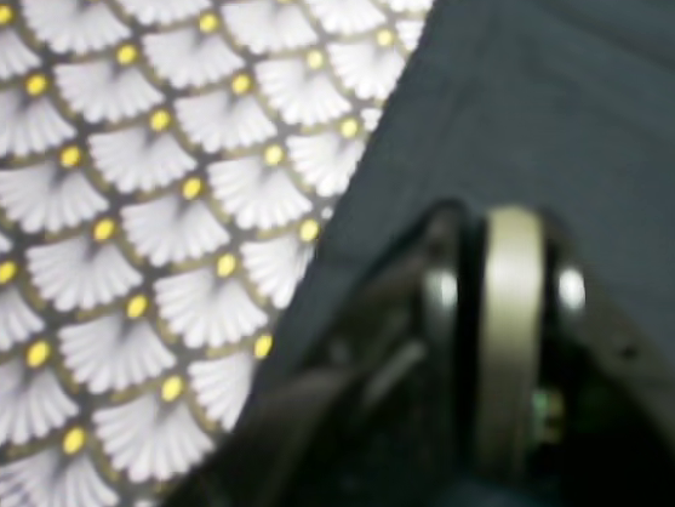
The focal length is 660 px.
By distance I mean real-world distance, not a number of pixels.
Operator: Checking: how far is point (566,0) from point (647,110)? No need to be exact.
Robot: I get 2 inches.
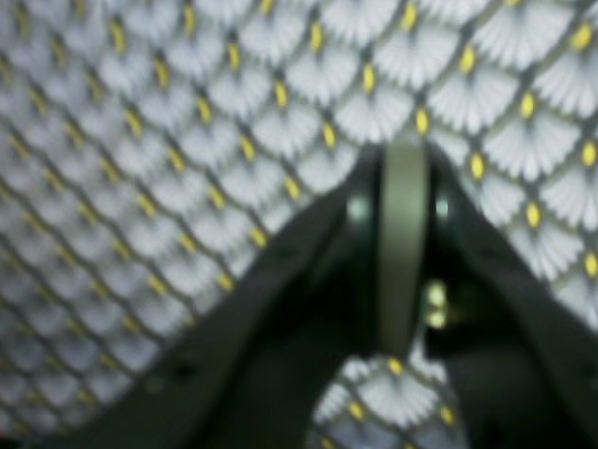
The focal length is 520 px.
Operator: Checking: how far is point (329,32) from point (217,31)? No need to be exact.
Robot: I get 2 inches.
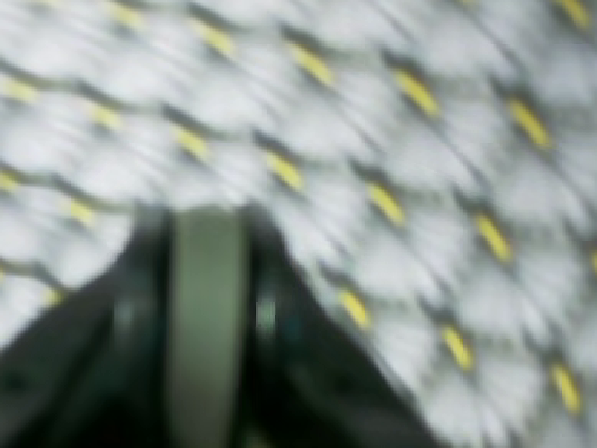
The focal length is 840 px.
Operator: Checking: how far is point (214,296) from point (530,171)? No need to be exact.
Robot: I get 5 inches.
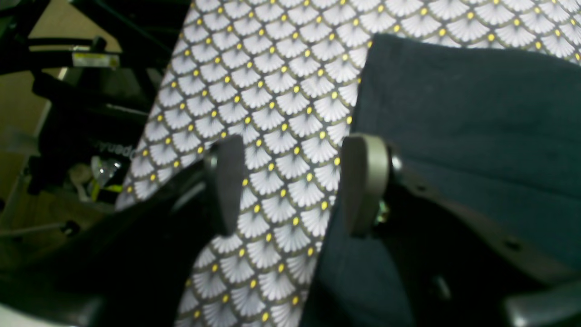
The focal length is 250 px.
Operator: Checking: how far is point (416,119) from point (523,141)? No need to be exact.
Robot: I get 3 inches.
